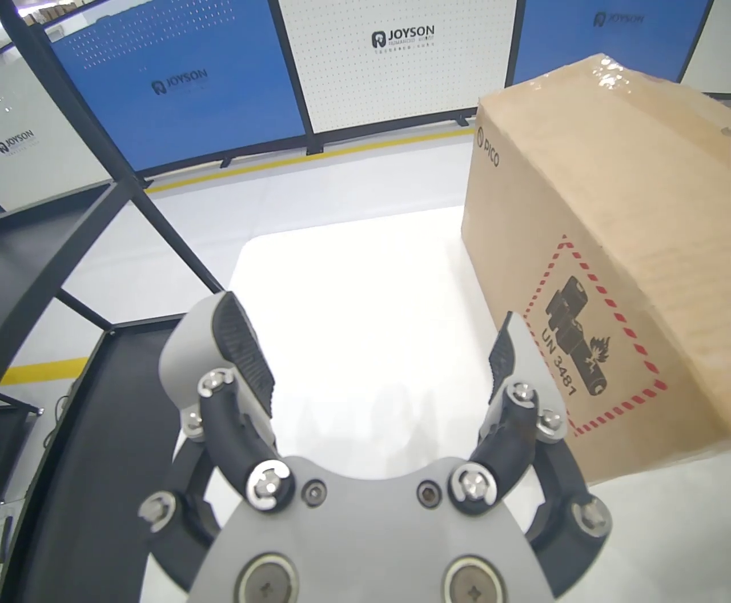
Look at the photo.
Operator: Does the camera see the spot at column 511, row 210 from a shorter distance than the box located at column 593, row 251?
Robot: no
Operator: Depth estimate for the spot at column 330, row 281, please. Answer in a sentence.
Robot: By my estimate, the spot at column 330, row 281 is 36.1 centimeters from the camera.
Operator: Work out how far the spot at column 96, row 370 is from the camera's viewpoint. Answer in a sentence.
Robot: Along the camera's viewing axis, the spot at column 96, row 370 is 62.0 centimeters out.
Operator: The spot at column 396, row 285 is how far from the camera? Answer in a sentence.
Robot: The spot at column 396, row 285 sits 34.3 centimeters from the camera.
Operator: What distance is the spot at column 489, row 157 from the camera at? Answer in a sentence.
Robot: By my estimate, the spot at column 489, row 157 is 25.1 centimeters from the camera.
Operator: Depth reading at the spot at column 481, row 349? Answer in a sentence.
Robot: From where the picture was taken, the spot at column 481, row 349 is about 27.9 centimeters away.
Operator: Say how far the spot at column 481, row 349 is from the box located at column 593, row 251. Answer in a sentence.
Robot: A straight line from the spot at column 481, row 349 to the box located at column 593, row 251 would be 15.5 centimeters long.
Operator: Give me the depth of the spot at column 362, row 151. Answer in a sentence.
Robot: The spot at column 362, row 151 is at a depth of 205.3 centimeters.
